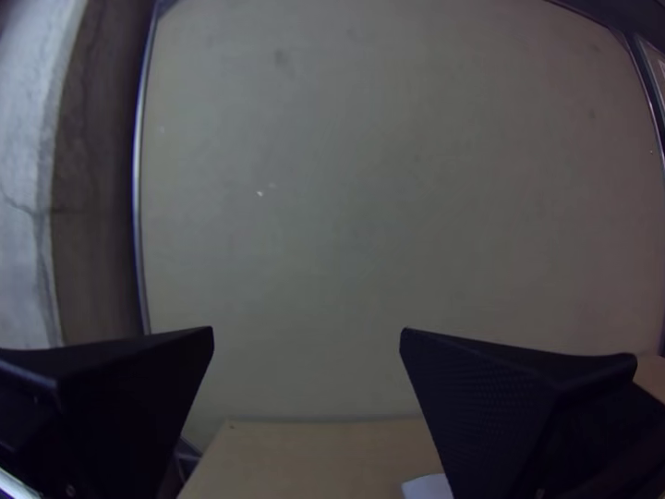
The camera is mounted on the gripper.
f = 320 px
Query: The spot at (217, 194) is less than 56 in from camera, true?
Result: Yes.
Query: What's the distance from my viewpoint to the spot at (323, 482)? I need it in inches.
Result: Approximately 15.8 in.
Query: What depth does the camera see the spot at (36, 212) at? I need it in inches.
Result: Approximately 14.5 in.
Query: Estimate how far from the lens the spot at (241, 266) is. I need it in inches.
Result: Approximately 23.4 in.
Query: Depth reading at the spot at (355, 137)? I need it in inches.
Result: Approximately 22.9 in.
